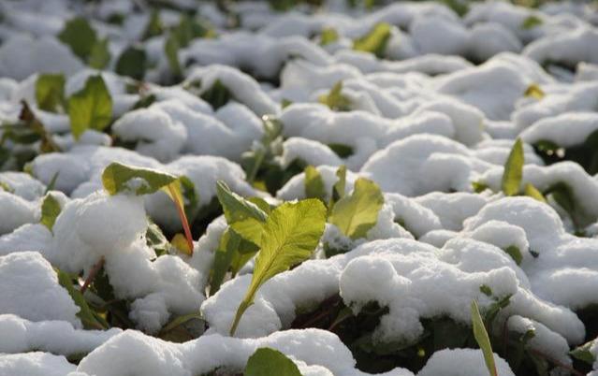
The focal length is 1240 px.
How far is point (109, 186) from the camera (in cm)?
114.7
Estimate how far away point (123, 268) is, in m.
1.130
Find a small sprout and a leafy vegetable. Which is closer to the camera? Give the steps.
Small sprout: pixel (513, 169), depth: about 134.3 cm
Leafy vegetable: pixel (284, 244), depth: about 106.5 cm
Comparison: 106.5 < 134.3
Answer: leafy vegetable
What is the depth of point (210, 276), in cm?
118.2
